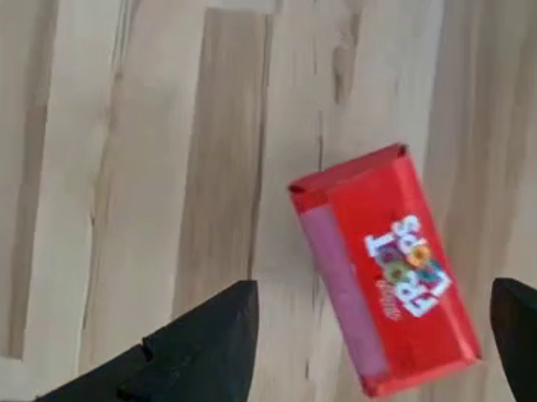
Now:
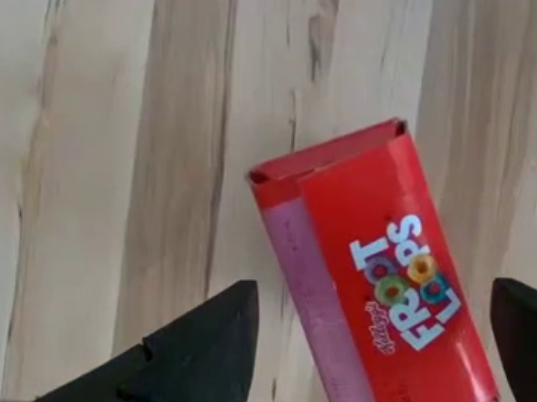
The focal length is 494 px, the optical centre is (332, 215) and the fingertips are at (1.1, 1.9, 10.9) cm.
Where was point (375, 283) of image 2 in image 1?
[384, 266]
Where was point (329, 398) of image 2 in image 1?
[351, 353]
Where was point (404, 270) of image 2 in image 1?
[405, 257]
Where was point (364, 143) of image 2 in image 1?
[375, 162]
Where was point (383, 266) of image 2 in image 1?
[390, 253]
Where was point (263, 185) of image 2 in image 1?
[299, 195]
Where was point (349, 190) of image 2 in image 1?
[364, 197]
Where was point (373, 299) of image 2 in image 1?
[383, 278]
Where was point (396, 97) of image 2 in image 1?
[409, 116]
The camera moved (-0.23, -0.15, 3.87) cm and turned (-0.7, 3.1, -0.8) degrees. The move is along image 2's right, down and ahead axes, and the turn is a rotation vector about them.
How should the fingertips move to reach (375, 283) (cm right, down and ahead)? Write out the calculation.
In image 1: (384, 266)
Lens distortion: small
With the camera's turn undone = (384, 266) rotated by (0.7, -3.1, 0.8) degrees = (356, 260)
Parallax in y = 260 - 283 = -23 px
Pixels from centre = 260 - 215 = 45 px
Depth = (focal length × move down - pixels from centre × move ahead) / parallax = (494 × (-0.15) - 45 × 3.87) / (-23) = (-74.1 - 174.15) / (-23) = -248.25 / (-23) = 10.8 cm
Right of the camera = (x - centre x) × depth / focal length = (375 - 332) × 10.8 / 494 = 0.9 cm
Down from the camera = (y - centre y) × depth / focal length = (283 - 215) × 10.8 / 494 = 1.5 cm
From the fingertips = (right, down, depth) - fingertips = (0.9, 1.5, 10.8) - (1.1, 1.9, 10.9) = (-0.2, -0.4, -0.1) cm
Between the fingers? yes
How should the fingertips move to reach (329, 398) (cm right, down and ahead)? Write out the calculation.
In image 1: (351, 353)
Lens distortion: small
With the camera's turn undone = (351, 353) rotated by (0.7, -3.1, 0.8) degrees = (322, 347)
Parallax in y = 347 - 398 = -51 px
Pixels from centre = 347 - 215 = 132 px
Depth = (focal length × move down - pixels from centre × move ahead) / parallax = (494 × (-0.15) - 132 × 3.87) / (-51) = (-74.1 - 510.84) / (-51) = -584.94 / (-51) = 11.5 cm
Right of the camera = (x - centre x) × depth / focal length = (329 - 332) × 11.5 / 494 = -0.1 cm
Down from the camera = (y - centre y) × depth / focal length = (398 - 215) × 11.5 / 494 = 4.3 cm
From the fingertips = (right, down, depth) - fingertips = (-0.1, 4.3, 11.5) - (1.1, 1.9, 10.9) = (-1.2, 2.4, 0.6) cm
Between the fingers? no
